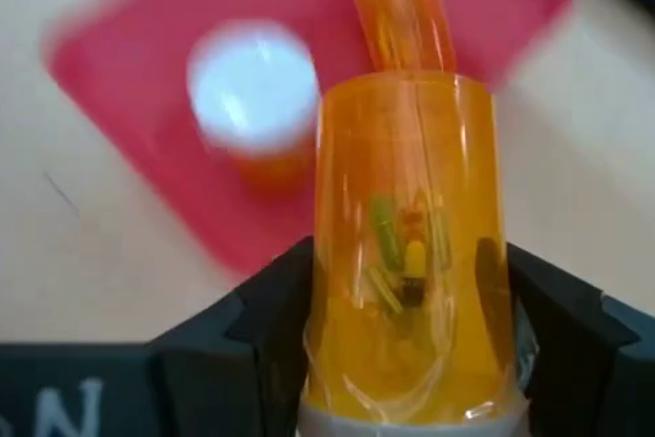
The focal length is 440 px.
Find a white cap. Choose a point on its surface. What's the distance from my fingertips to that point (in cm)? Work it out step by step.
Where the fingertips would meet: pixel (401, 271), depth ~ 10.9 cm
White cap: pixel (252, 73), depth ~ 15.3 cm
Ahead = object depth - fingertip depth = 15.3 - 10.9 = 4.4 cm
Right of the fingertips ~ -4.8 cm
Down from the fingertips ~ -6.2 cm
Straight-line distance = sqrt(ahead**2 + right**2 + down**2) = sqrt(4.4**2 + (-4.8)**2 + (-6.2)**2) = 9.0 cm
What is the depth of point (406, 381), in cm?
7.5
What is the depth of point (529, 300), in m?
0.079
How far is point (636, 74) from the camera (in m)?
0.255
